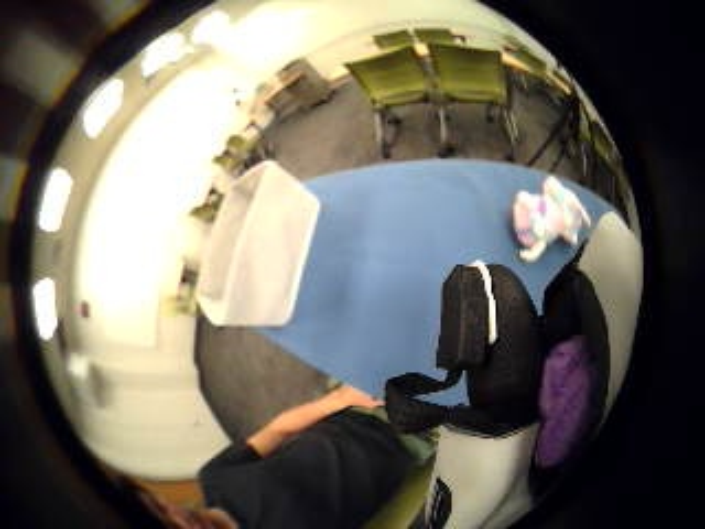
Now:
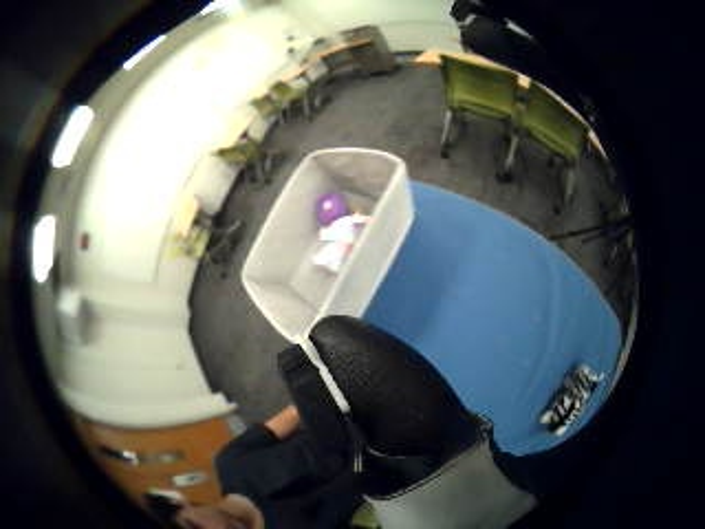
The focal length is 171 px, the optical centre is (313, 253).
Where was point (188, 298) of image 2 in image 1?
[193, 355]
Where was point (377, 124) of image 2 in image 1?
[325, 150]
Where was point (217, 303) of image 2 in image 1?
[219, 355]
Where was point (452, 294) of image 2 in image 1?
[373, 249]
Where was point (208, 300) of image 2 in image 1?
[211, 355]
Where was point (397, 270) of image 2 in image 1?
[319, 249]
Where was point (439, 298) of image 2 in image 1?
[362, 259]
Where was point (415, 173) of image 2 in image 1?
hidden
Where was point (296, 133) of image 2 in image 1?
hidden
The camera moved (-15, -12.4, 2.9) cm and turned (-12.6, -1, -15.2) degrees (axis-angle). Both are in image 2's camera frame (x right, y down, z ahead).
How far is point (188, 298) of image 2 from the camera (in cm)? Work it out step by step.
In image 1: (193, 355)
Lens distortion: too large to triangulate
Depth ≈ 257.7 cm
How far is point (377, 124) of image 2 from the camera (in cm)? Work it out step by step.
In image 1: (325, 150)
Lens distortion: too large to triangulate
Depth ≈ 142.2 cm
